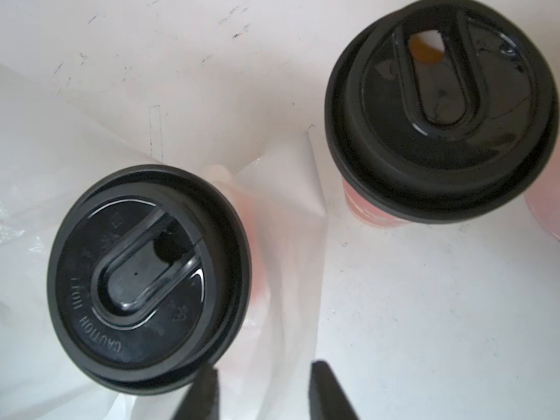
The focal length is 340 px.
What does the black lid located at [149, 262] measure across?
I'd say 9.1 centimeters.
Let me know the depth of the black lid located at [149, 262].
I'd estimate 14.8 centimeters.
